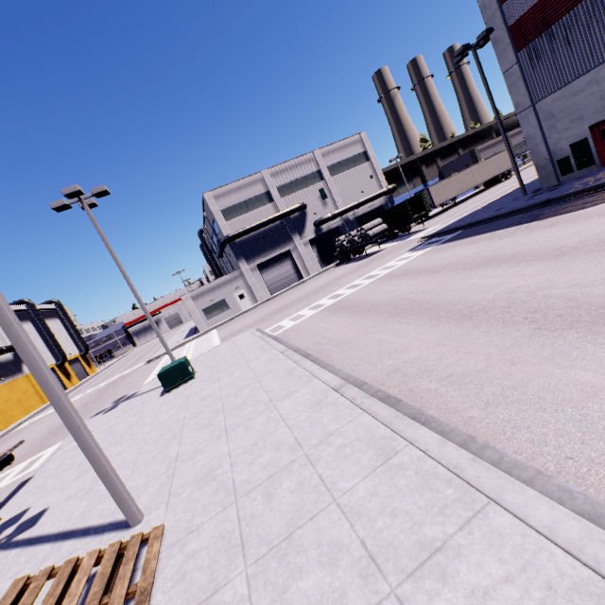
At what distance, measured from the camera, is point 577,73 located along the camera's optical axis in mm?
15797

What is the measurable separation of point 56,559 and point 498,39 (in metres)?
28.5

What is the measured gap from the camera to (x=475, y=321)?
7.17 metres

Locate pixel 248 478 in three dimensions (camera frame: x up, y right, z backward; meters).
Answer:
(-2.95, -0.91, -5.06)

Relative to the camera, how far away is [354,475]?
13.3 feet

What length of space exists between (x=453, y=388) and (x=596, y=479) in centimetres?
231

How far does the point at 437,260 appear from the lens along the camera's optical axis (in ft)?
50.1

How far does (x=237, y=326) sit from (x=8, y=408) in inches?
1338

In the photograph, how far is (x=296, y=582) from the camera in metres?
3.07

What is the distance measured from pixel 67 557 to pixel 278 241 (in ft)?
121

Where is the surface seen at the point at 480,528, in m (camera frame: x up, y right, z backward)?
(-2.07, 1.63, -2.76)

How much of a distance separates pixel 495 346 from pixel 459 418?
6.91 ft

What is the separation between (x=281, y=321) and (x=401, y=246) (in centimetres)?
1472

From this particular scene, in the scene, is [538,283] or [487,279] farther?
[487,279]

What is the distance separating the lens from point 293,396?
23.9 feet

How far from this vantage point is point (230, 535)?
4070mm

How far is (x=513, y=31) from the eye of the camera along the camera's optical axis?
17219 mm

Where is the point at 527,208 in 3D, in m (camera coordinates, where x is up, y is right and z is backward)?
(5.13, 12.29, -16.48)

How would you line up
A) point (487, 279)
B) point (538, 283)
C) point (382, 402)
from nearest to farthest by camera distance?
point (382, 402) < point (538, 283) < point (487, 279)

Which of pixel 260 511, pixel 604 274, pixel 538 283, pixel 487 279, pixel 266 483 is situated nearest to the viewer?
pixel 260 511

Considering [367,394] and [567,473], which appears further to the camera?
[367,394]

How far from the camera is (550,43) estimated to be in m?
16.1
